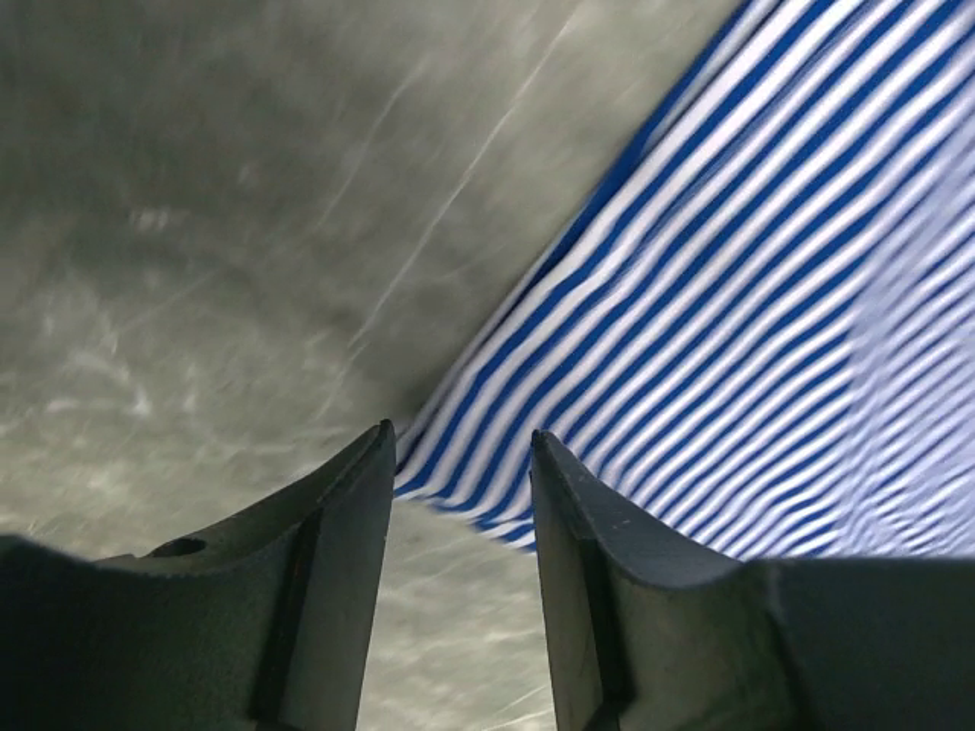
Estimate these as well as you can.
Input: Fingertips to the striped cloth @ (742, 335), what's the distance?
Options: 66 mm | 96 mm
Output: 96 mm
